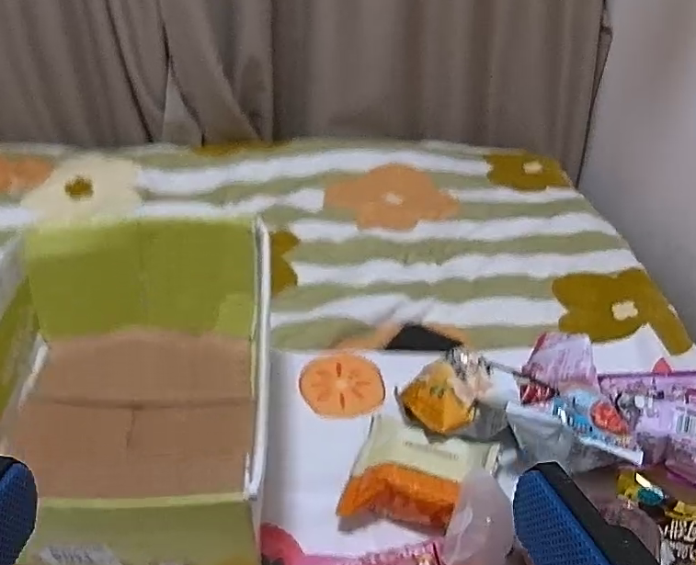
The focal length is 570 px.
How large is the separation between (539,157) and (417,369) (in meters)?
1.140

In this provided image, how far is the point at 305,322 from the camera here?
2.898 ft

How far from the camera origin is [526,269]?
1.059 meters

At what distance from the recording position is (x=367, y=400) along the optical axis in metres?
0.542

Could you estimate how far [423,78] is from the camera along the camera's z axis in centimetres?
152.1

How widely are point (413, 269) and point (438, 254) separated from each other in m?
0.081

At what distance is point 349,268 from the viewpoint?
3.324 ft

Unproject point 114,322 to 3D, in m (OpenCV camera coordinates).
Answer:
(-0.252, 0.042, 0.578)

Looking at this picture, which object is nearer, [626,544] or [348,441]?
[626,544]

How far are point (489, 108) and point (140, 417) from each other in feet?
4.553

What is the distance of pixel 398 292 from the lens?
966 millimetres

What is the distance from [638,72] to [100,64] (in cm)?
141.6

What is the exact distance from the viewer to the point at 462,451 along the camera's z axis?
17.13 inches

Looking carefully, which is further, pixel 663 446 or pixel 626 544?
pixel 663 446

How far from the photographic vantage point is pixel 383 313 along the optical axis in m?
0.919

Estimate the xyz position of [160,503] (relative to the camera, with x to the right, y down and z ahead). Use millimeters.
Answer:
(-106, 129, 298)

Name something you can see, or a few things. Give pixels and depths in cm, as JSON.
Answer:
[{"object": "orange-and-white packet", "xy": [397, 476], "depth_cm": 41.4}, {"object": "striped flower blanket", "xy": [370, 235], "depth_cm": 111.3}, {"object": "green cardboard box", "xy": [130, 420], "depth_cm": 49.0}]

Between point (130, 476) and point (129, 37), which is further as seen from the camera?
point (129, 37)
